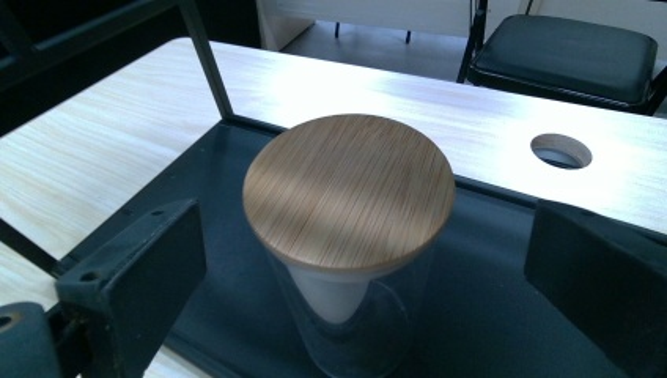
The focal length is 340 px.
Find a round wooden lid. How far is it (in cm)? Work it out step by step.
Position in the image: (348, 185)
Endpoints: (243, 193), (453, 193)
Span in the image = 453 − 243 = 210 px
True span ≈ 6.4 cm
Depth = focal length × true span / span in the image = 340 × 6.4 / 210 = 10.4 cm
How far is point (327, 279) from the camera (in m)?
0.094
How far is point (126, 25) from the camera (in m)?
0.231
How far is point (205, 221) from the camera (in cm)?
26.5
